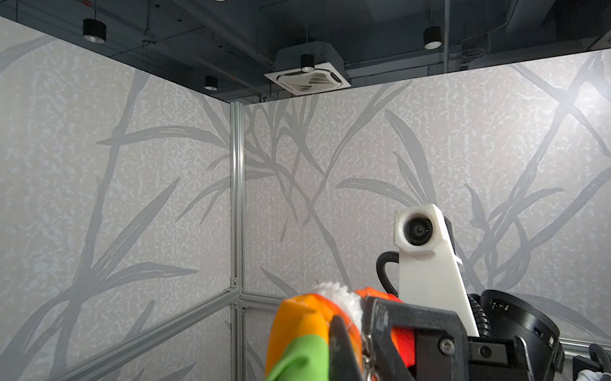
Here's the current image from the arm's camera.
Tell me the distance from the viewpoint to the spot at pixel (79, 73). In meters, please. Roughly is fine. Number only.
0.54
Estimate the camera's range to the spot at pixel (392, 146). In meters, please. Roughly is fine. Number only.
0.73
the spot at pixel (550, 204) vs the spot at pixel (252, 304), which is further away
spot at pixel (252, 304)
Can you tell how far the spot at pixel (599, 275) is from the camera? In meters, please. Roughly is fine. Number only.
0.56
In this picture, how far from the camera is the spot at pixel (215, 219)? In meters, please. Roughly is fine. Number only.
0.87
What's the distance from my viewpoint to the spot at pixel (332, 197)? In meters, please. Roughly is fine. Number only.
0.81
